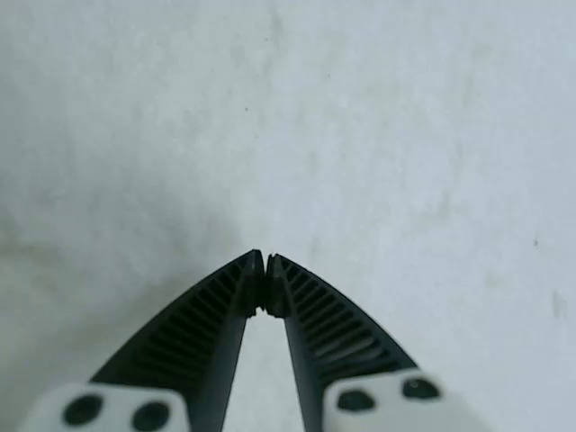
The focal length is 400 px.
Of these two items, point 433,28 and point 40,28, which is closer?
point 40,28

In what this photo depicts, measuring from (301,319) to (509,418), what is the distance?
0.616 ft

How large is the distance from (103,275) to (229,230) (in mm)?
47

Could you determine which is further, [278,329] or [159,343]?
[278,329]

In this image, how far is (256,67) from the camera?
16.0 centimetres

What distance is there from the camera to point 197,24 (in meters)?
0.150

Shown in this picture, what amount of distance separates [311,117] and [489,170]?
10.1cm

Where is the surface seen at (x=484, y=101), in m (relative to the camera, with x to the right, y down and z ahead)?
(0.095, -0.058, 0.205)

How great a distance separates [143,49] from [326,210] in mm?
92

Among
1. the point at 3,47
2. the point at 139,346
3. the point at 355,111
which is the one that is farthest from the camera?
the point at 355,111

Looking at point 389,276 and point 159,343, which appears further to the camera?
point 389,276

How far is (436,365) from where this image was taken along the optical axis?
20.3 centimetres

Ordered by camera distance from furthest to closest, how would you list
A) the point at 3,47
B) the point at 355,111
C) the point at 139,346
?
the point at 355,111 → the point at 3,47 → the point at 139,346

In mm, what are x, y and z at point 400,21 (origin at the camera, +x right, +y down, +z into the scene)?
(46, -87, 182)

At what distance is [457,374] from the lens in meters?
0.208

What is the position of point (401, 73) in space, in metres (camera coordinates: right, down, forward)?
(0.048, -0.065, 0.186)

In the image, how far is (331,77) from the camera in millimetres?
172

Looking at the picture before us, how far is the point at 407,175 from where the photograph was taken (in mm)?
189

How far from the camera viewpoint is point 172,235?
5.85 inches

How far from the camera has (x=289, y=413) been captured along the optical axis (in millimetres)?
173

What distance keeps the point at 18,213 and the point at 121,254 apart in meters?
0.033

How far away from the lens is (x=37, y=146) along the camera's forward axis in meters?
0.131

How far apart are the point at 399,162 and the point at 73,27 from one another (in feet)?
0.451
